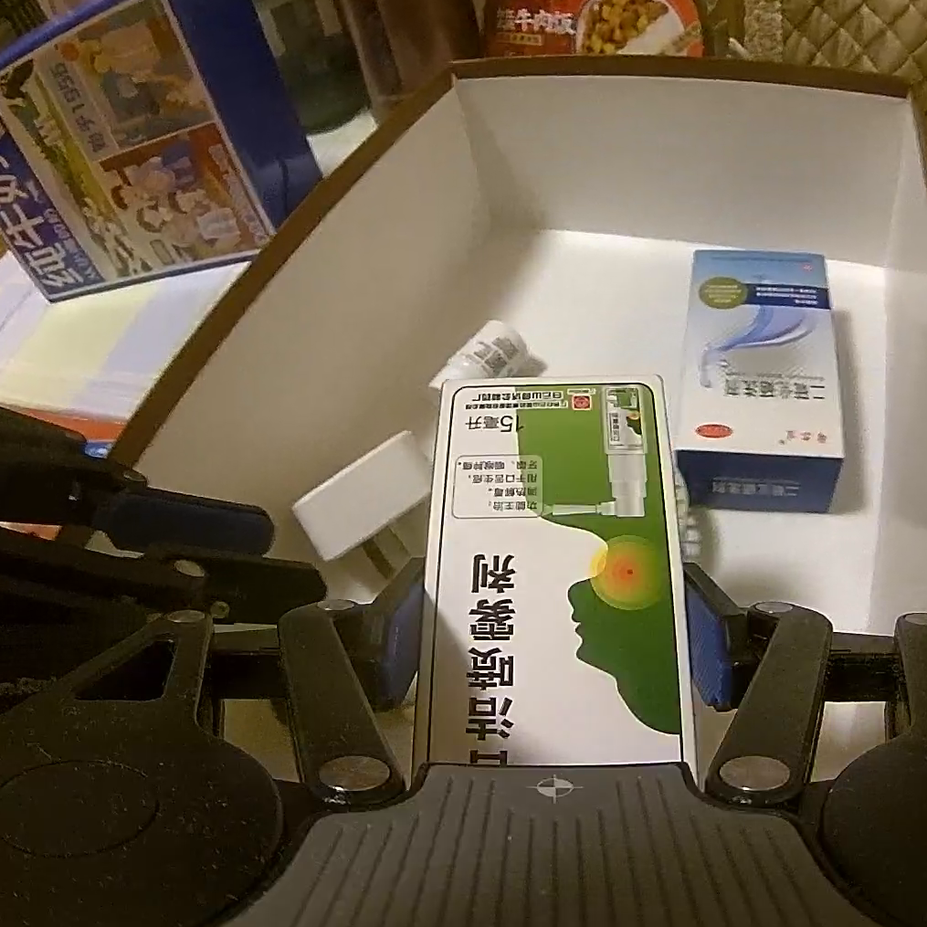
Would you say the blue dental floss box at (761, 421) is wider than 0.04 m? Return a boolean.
True
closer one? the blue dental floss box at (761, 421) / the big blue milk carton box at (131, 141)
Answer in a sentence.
The blue dental floss box at (761, 421) and the big blue milk carton box at (131, 141) differ in depth, and the closer of them is the blue dental floss box.
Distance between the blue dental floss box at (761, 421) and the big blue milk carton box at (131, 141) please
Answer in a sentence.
The distance from the blue dental floss box at (761, 421) to the big blue milk carton box at (131, 141) is 16.6 in.
